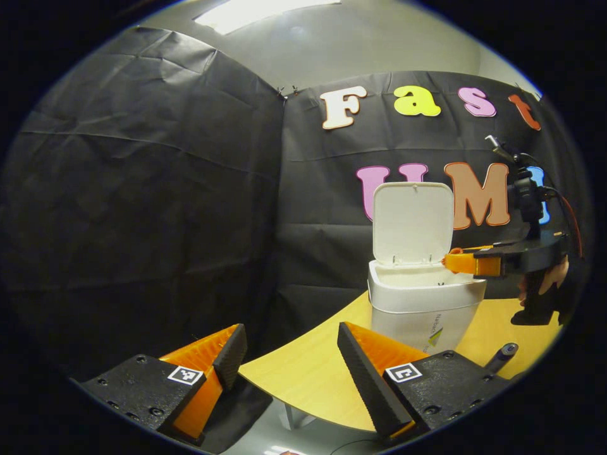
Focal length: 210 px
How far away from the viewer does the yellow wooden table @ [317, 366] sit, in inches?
The yellow wooden table @ [317, 366] sits about 11.4 in away.

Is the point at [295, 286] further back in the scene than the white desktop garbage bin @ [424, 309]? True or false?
True

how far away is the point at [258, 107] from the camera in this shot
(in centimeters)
Roughly 77.5 cm.

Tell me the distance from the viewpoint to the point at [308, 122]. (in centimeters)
Roughly 96.2 cm.

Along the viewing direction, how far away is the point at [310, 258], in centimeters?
Estimated at 101.8 cm.

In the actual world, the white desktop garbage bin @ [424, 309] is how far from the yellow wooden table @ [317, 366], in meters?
Close to 0.225 m.

